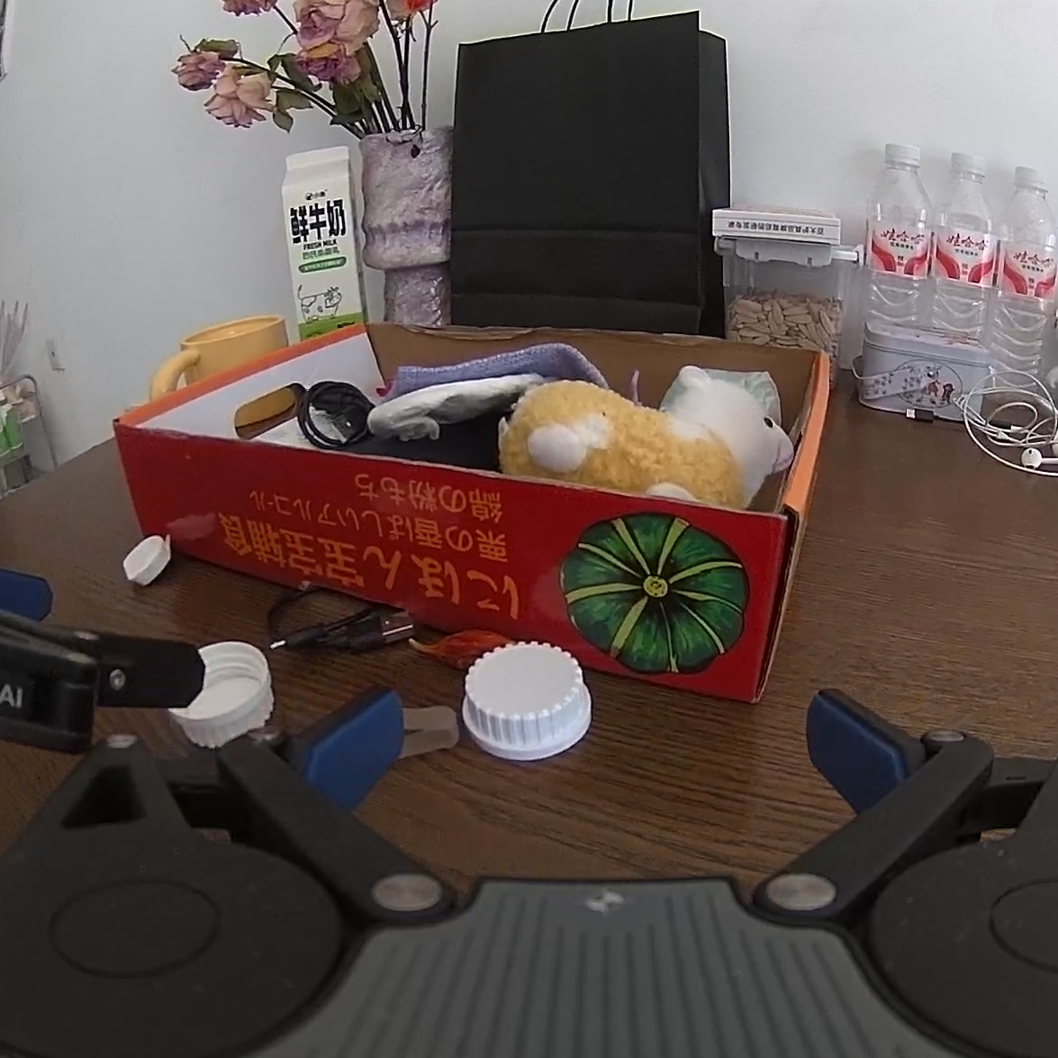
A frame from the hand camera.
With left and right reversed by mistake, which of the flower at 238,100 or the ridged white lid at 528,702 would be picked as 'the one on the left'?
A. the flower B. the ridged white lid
B
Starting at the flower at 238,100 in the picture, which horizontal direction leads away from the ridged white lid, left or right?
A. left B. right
A
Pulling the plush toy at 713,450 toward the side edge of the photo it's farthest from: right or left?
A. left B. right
A
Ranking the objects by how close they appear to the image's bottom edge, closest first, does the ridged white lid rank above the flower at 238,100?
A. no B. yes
B
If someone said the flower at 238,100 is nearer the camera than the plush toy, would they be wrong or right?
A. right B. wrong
B
